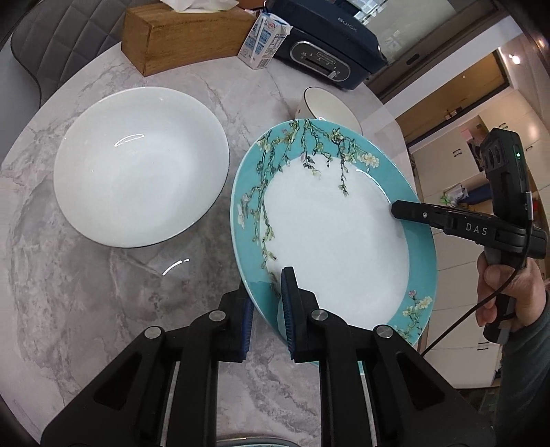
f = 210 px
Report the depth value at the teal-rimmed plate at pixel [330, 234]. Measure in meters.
Roughly 0.169 meters
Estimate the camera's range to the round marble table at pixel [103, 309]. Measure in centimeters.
Roughly 14.5 centimeters
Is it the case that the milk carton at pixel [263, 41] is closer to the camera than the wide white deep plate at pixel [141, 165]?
No
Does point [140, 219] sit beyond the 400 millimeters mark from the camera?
No
